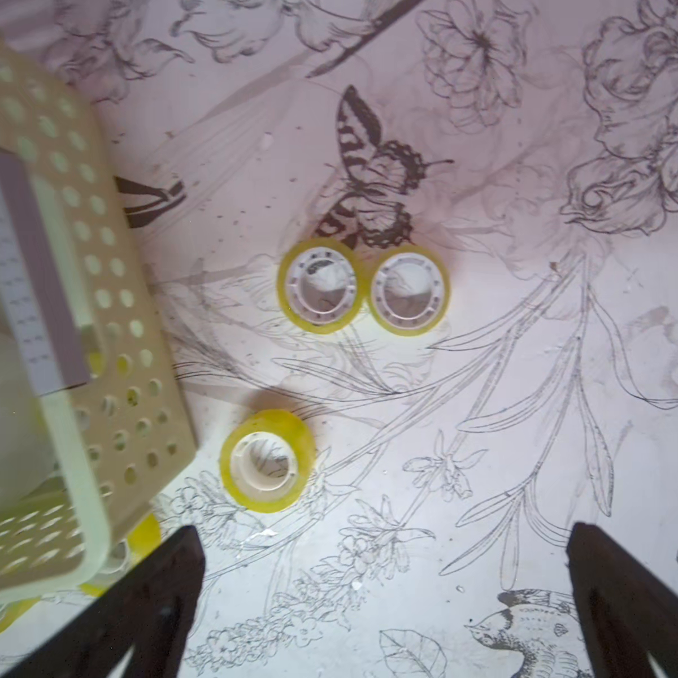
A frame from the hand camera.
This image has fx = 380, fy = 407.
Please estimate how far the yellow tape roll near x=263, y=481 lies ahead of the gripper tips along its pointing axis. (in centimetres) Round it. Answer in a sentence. Along where the gripper points, the separation between its tips and the yellow tape roll near x=263, y=481 is 9 centimetres.
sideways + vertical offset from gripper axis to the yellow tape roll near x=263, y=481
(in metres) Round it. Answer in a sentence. To line the gripper up with the yellow tape roll near x=263, y=481 in its own frame, it should move 0.07 metres to the left and 0.08 metres down.
